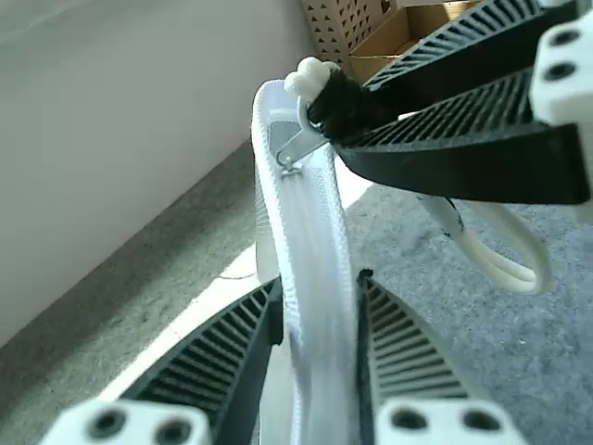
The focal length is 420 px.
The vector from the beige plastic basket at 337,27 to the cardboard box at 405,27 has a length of 5.6 in.
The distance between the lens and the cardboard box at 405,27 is 26.5 in.
